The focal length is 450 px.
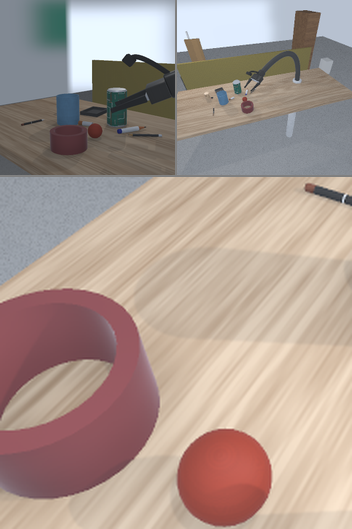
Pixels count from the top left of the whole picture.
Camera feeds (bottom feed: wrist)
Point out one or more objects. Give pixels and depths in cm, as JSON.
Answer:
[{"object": "pen", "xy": [346, 198], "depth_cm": 34.8}, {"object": "ball", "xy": [225, 478], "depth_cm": 18.1}]

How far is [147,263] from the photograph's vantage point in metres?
0.341

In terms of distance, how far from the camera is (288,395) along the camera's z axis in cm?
24.7

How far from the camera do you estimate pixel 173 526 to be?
0.214m

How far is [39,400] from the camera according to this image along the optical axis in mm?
276
